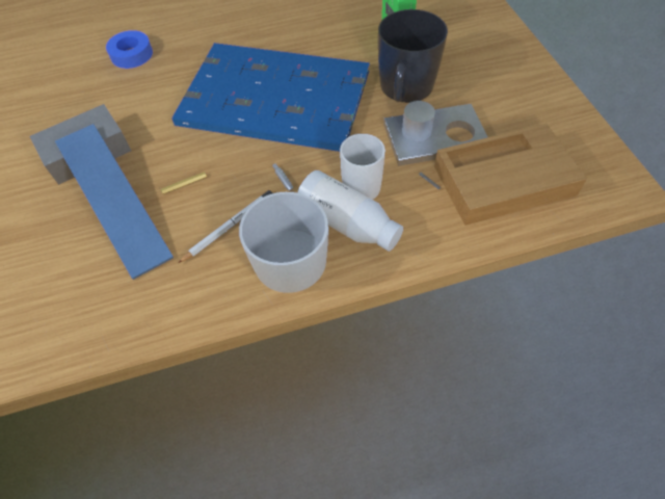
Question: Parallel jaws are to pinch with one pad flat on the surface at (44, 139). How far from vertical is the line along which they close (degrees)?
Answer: 0 degrees.

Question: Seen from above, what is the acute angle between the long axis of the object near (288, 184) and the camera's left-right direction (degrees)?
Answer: 60 degrees.

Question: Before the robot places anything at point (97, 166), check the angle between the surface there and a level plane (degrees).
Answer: 11 degrees.

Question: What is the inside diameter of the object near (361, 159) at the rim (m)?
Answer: 0.045 metres.

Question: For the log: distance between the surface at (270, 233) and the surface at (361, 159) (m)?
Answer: 0.138 metres.

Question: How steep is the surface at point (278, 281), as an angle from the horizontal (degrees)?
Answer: 85 degrees.

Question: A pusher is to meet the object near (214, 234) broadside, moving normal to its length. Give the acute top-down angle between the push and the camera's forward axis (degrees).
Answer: 45 degrees.

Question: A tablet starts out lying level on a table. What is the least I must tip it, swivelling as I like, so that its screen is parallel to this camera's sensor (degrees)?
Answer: 32 degrees.

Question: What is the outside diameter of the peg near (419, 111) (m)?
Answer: 0.036 metres.

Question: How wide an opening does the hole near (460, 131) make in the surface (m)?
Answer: 0.036 metres.

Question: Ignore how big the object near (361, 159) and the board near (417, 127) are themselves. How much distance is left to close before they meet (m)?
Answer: 0.032 metres.

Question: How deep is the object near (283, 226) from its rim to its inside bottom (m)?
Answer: 0.059 metres.

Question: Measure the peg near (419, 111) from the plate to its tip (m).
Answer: 0.032 metres.

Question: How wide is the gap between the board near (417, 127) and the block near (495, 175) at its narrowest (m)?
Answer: 0.004 metres.

